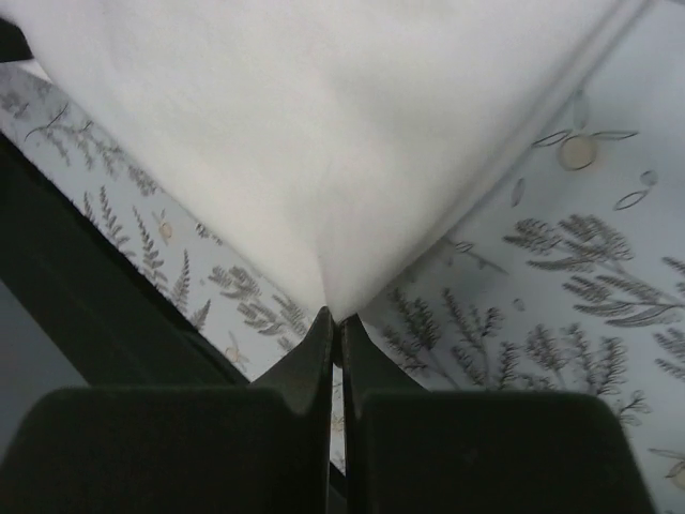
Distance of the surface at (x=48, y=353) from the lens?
It's roughly 34.6 centimeters from the lens.
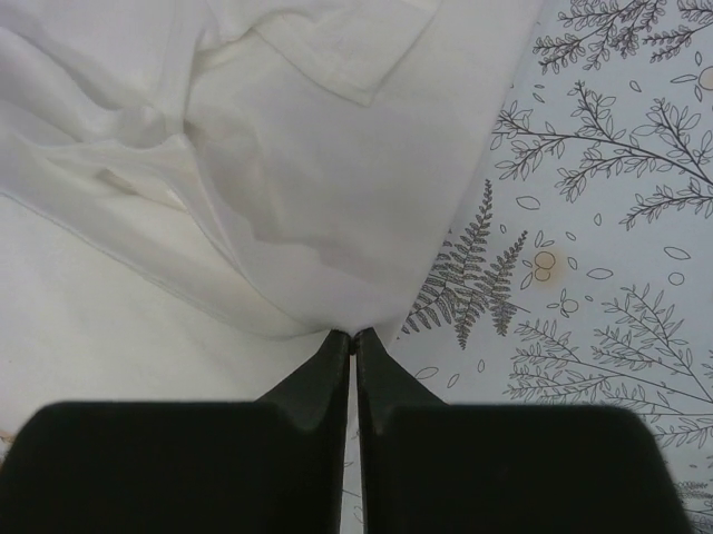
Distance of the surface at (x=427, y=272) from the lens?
It's roughly 19.7 centimeters from the lens.
